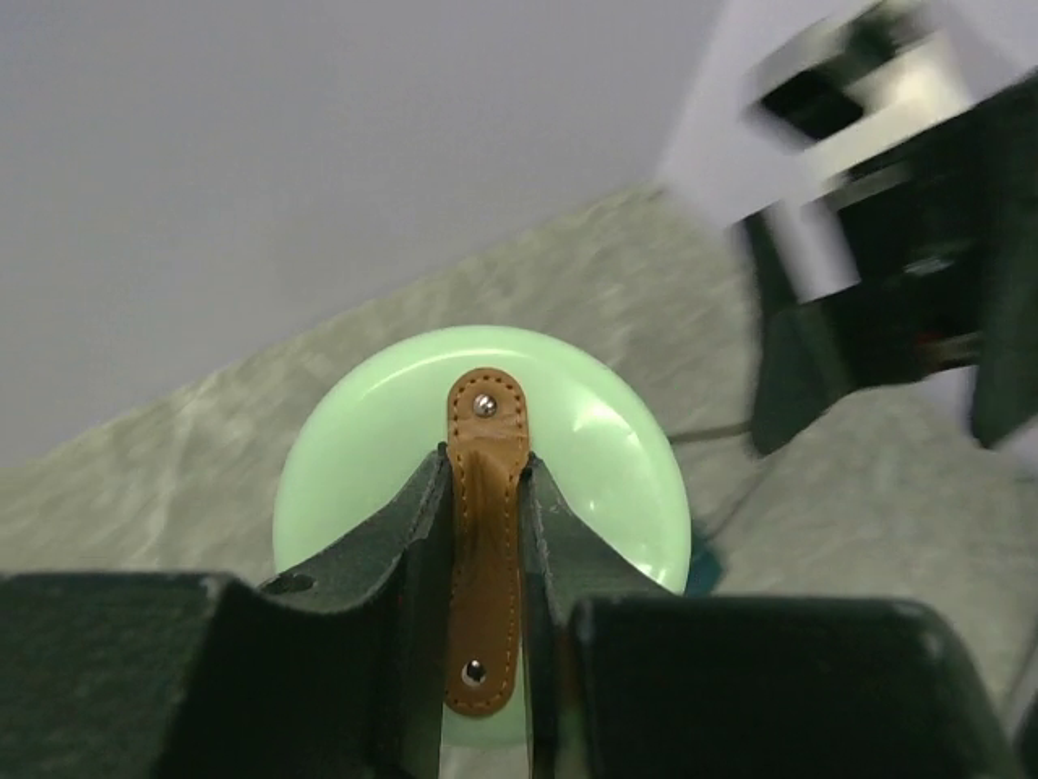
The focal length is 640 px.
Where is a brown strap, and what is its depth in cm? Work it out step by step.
Position in the image: (488, 434)
Edges: (485, 715), (489, 369)
Span in pixels = √((489 - 485)² + (715 - 369)²) = 346 px
Actual span ≈ 7.7 cm
Depth = focal length × actual span / span in pixels = 640 × 7.7 / 346 = 14.2 cm
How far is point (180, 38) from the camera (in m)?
0.403
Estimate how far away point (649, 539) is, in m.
0.151
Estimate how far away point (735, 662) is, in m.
0.032
